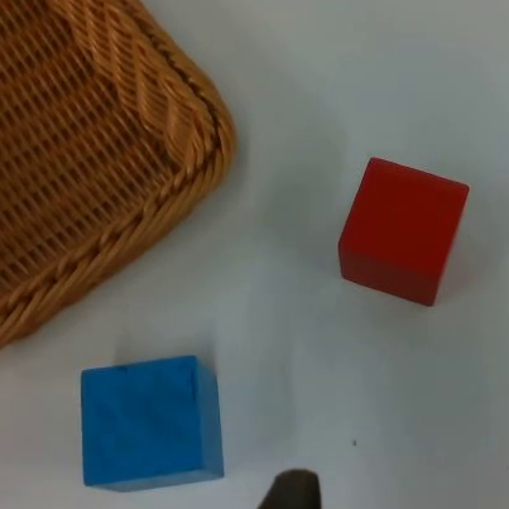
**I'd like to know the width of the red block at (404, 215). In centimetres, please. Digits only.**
4.9

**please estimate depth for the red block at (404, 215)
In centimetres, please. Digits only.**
35.5

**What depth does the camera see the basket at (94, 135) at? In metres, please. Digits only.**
0.408

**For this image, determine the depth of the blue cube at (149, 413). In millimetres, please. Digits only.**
328

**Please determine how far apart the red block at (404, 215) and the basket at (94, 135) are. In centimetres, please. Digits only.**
17.5

